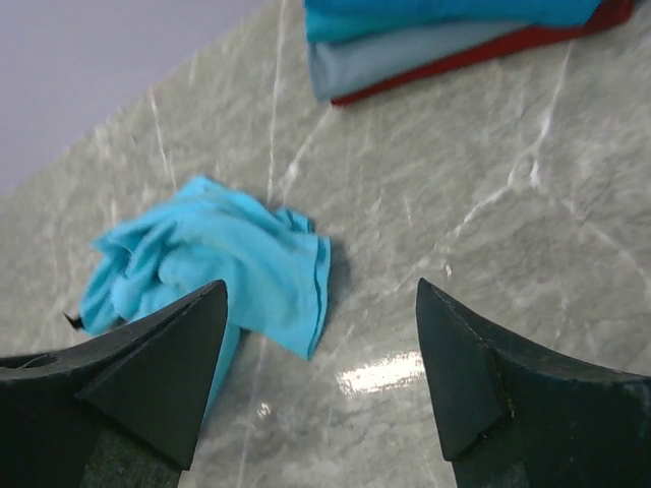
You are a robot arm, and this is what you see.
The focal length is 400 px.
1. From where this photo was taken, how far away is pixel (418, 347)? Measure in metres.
~0.283 m
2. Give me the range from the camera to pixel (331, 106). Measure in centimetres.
~39.8 cm
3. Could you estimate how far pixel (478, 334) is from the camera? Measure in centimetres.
~9.3 cm
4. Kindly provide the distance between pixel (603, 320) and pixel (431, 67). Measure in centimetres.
~23.1 cm
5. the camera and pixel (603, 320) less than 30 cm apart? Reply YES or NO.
YES
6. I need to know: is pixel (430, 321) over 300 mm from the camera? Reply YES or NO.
NO
